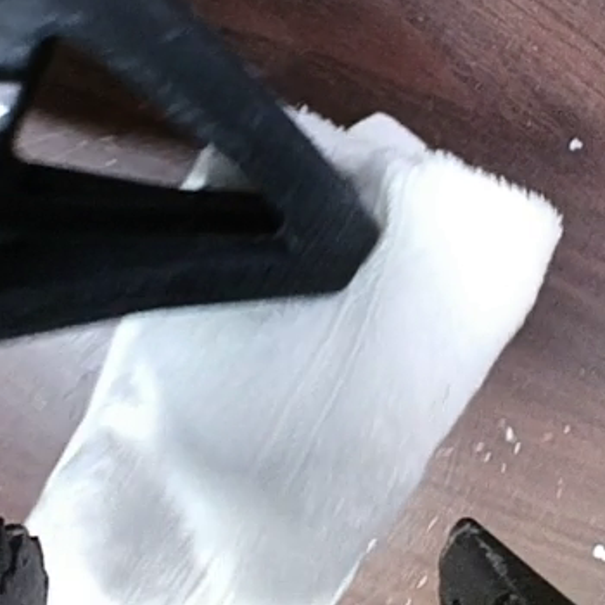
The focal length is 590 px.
Q1. Tell me the gap between the fingertips and the white towel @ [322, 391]. [millimetres]
A1. 34mm.

